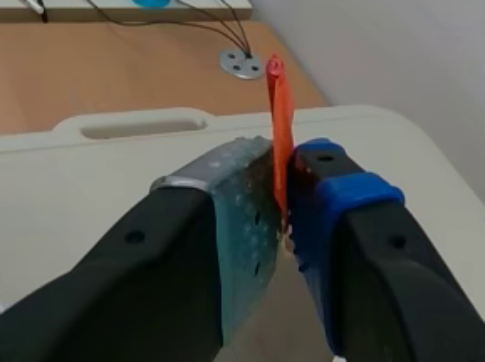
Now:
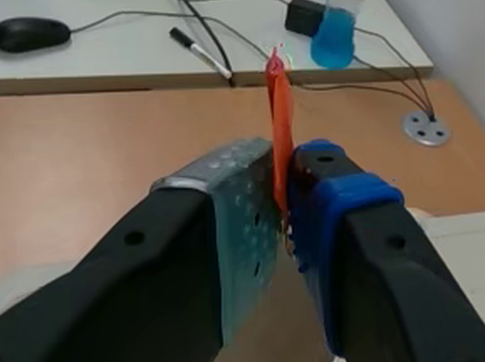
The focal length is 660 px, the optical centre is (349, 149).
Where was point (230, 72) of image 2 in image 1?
[43, 8]
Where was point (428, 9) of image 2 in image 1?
out of view
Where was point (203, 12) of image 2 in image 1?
out of view
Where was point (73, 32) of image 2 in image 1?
out of view
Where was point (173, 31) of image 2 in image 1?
out of view
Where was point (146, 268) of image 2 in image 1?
on the gripper
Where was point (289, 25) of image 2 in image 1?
out of view
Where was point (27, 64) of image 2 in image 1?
out of view
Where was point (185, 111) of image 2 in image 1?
out of view
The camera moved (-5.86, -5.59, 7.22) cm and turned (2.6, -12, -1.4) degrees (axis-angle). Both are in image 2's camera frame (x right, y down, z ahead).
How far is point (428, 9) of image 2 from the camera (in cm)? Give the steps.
In image 1: out of view, so can't triangulate
Estimated depth ≈ 109.9 cm
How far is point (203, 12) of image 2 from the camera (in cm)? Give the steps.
In image 1: out of view, so can't triangulate
Estimated depth ≈ 103.5 cm
